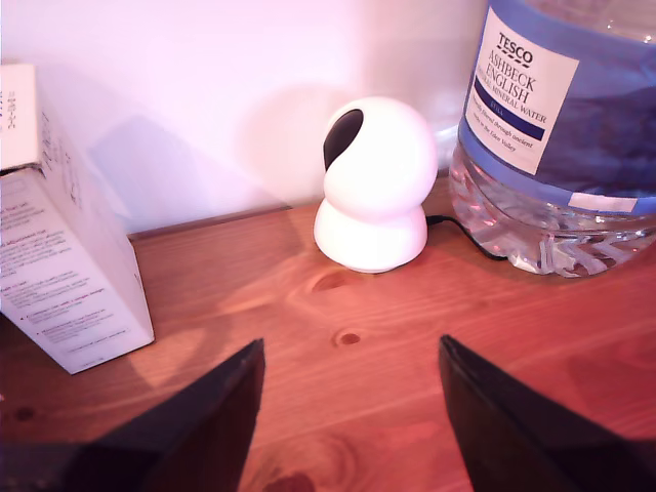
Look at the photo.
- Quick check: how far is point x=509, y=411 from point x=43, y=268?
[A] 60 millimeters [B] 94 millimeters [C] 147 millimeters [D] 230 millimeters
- D
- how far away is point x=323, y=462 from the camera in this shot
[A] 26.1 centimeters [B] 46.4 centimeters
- A
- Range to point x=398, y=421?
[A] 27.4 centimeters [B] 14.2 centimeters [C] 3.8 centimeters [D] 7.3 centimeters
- A
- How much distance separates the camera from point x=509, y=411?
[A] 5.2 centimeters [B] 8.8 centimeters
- B
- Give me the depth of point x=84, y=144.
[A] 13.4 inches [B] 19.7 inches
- A
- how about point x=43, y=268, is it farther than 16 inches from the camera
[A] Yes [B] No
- B
